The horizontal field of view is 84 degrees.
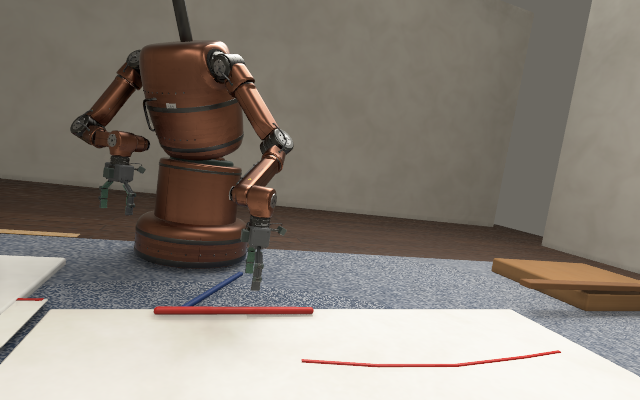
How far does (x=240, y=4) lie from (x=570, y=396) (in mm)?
4049

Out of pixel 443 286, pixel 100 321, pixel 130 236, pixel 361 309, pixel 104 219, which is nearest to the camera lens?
pixel 100 321

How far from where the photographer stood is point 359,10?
4129mm

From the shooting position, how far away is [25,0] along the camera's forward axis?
3.16 m

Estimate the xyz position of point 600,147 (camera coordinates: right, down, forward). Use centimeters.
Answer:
(273.6, -51.2, 349.6)

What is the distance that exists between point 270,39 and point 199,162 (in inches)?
108.51

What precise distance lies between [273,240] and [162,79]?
1.25 metres

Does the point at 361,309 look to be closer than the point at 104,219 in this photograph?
Yes

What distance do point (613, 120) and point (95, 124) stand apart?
4.22 meters

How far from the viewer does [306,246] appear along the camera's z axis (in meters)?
2.34

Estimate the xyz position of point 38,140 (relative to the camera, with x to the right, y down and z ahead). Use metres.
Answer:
(-2.617, -0.553, 3.332)

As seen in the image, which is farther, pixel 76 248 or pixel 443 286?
pixel 443 286

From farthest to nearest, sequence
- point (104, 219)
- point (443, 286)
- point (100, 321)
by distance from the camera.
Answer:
point (104, 219), point (443, 286), point (100, 321)

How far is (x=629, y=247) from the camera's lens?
10.434 ft

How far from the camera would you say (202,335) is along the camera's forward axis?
979 millimetres

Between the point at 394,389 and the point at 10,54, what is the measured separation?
4.12 metres

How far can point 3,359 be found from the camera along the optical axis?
0.80m

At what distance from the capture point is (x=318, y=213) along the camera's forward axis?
3.98m

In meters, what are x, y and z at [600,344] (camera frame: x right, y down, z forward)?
(1.083, 0.558, 1.384)

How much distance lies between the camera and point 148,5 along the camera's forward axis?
3.46 meters

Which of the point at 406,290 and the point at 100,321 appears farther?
the point at 406,290

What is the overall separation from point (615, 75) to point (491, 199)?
82.66 inches

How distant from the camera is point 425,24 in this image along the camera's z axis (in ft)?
14.49
